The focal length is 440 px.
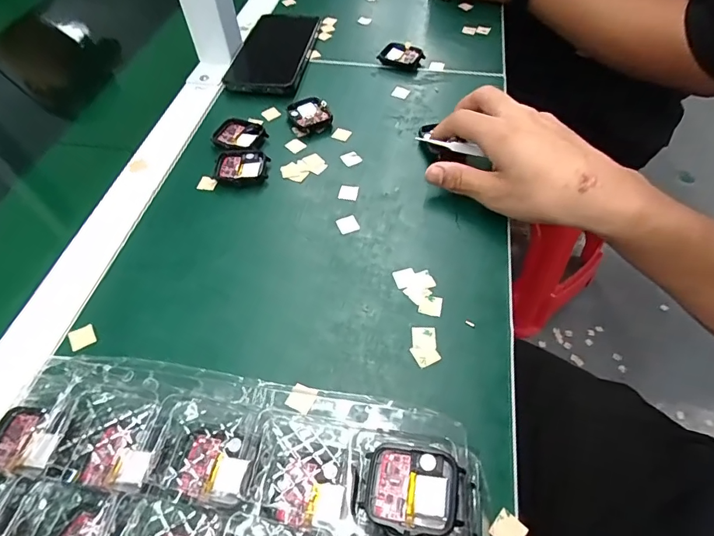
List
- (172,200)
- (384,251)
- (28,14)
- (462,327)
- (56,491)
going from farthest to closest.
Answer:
(28,14), (172,200), (384,251), (462,327), (56,491)

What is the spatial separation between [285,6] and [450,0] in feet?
0.730

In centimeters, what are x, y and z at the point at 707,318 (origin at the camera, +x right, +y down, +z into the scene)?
(27.1, 3.9, 33.8)

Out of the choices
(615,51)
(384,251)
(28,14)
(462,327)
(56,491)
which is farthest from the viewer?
(28,14)

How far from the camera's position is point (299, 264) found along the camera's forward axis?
0.331 metres

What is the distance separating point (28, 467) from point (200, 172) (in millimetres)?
249

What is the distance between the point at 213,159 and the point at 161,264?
0.112 metres

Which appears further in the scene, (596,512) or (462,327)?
(596,512)

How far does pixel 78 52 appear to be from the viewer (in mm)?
1125

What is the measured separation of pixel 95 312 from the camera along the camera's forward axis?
0.309 meters

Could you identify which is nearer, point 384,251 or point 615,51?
point 384,251

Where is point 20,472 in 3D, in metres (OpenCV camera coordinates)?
(-0.179, 0.109, 0.233)

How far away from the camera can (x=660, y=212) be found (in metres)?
0.304

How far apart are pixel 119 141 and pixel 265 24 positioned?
96.0 centimetres

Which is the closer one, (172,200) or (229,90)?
(172,200)

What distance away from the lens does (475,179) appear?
341mm

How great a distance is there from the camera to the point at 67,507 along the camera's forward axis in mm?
221

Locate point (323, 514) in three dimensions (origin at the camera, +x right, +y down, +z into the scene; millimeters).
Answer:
(-17, 122, 218)

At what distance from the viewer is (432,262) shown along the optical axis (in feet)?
1.074

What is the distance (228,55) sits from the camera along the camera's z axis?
47.6 centimetres

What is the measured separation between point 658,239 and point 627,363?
0.880 metres

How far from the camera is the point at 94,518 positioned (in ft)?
0.715

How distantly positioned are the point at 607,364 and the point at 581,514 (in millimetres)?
797
